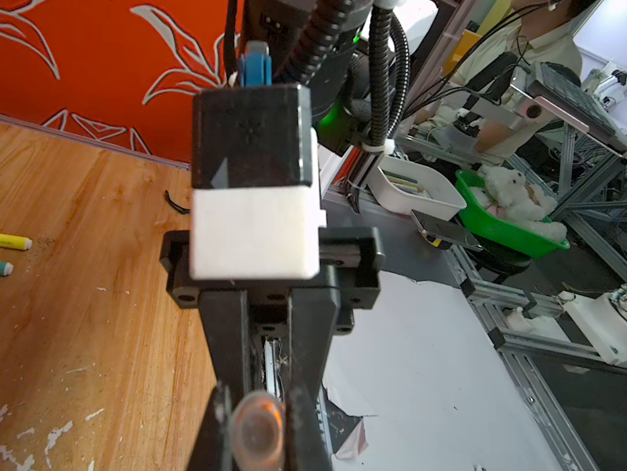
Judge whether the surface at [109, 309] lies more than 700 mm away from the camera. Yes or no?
No.
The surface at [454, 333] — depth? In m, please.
I'd estimate 0.730 m.
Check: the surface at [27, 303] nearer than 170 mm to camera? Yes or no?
No.
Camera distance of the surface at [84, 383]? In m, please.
Maybe 0.380 m.
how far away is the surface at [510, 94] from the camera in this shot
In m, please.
Depth: 0.749 m.
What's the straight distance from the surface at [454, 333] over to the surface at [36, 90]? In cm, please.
~90.3 cm
